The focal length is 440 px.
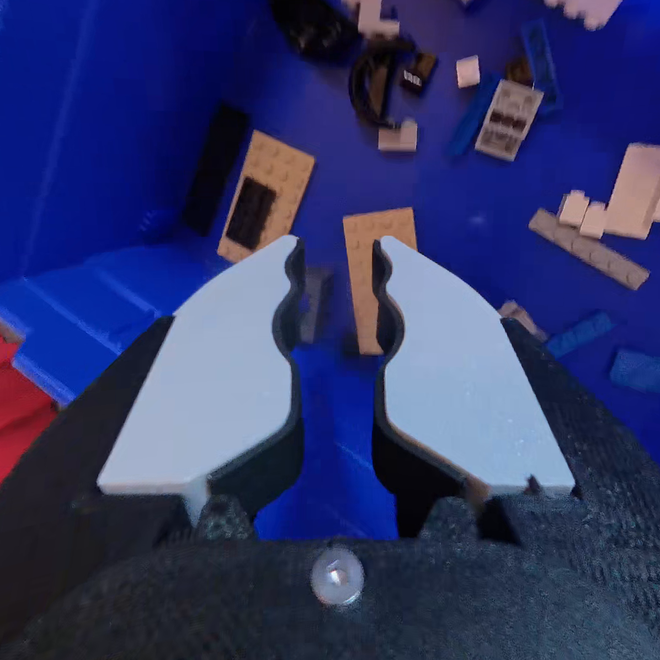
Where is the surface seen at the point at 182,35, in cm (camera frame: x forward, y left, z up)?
(15.6, 5.6, 11.3)

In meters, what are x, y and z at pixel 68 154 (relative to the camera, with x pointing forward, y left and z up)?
(0.153, 0.094, 0.064)

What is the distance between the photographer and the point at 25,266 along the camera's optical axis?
6.77 inches

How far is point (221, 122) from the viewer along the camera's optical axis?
19.9 cm

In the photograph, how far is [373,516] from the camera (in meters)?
0.173

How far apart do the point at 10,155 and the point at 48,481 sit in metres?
0.121

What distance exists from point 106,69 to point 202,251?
103 millimetres

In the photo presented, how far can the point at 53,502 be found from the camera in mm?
65

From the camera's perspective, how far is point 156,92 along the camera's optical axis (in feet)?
0.538

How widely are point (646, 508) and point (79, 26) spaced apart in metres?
0.178

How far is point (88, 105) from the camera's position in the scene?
146mm

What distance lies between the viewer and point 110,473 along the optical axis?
2.68 inches

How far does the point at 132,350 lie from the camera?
0.087 m

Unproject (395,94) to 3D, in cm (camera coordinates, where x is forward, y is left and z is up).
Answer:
(17.3, -2.7, 10.0)

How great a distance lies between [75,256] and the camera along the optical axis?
19.0 cm
